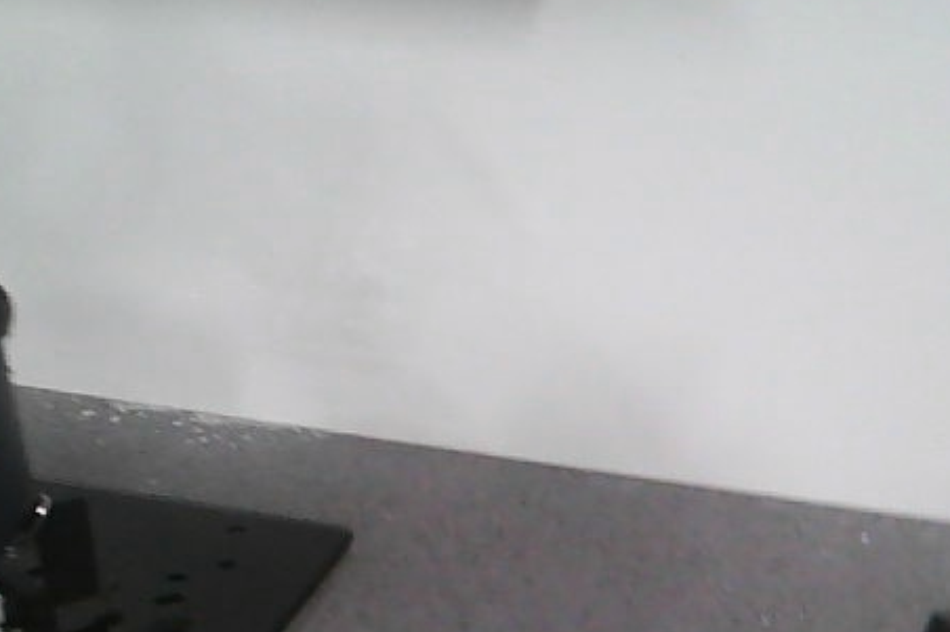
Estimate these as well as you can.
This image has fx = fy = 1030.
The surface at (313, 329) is 6.3 cm above the counter.
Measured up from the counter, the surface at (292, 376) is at 3.1 cm.
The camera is 29.4 cm above the counter.
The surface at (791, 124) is 19.7 cm above the counter.
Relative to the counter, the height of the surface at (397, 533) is 0.0 cm.
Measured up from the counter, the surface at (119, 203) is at 12.5 cm.
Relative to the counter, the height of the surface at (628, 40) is 22.9 cm.
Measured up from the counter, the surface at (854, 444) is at 3.5 cm.
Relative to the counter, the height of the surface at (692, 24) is 23.8 cm.
